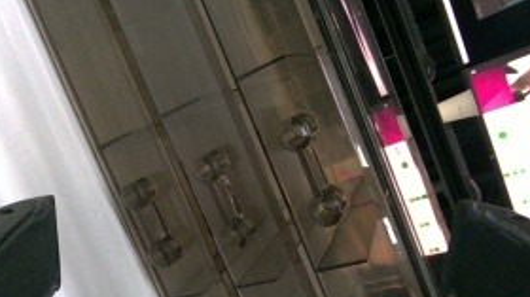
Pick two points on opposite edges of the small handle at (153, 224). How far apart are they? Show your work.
True span ≈ 3.4 cm
Edges: (134, 182), (171, 262)
Span in pixels = √((171 - 134)² + (262 - 182)²) = 88 px
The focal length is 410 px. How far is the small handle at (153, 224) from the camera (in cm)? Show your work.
Distance = focal length × true span / span in pixels = 410 × 3.4 / 88 = 15.8 cm
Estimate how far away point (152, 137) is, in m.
0.157
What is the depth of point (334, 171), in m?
0.133
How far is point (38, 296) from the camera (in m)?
0.081
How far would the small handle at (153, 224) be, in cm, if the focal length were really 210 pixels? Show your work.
Distance = focal length × true span / span in pixels = 210 × 3.4 / 88 = 8.1 cm
